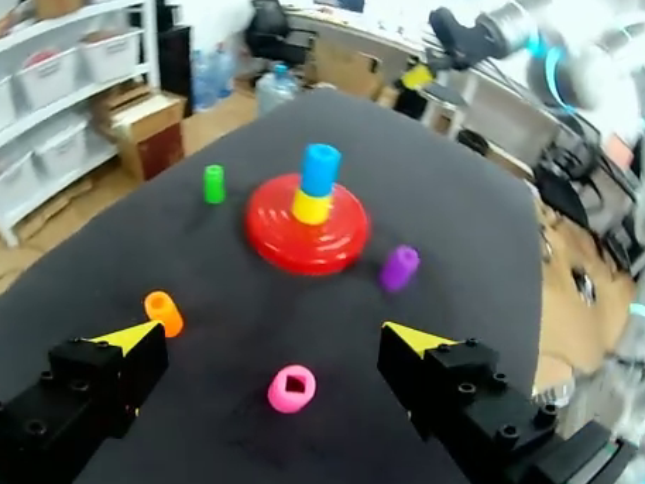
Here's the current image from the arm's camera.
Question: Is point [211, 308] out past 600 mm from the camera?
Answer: No.

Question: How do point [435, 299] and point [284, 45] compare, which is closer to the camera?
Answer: Point [435, 299].

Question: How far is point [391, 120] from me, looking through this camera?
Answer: 728 mm.

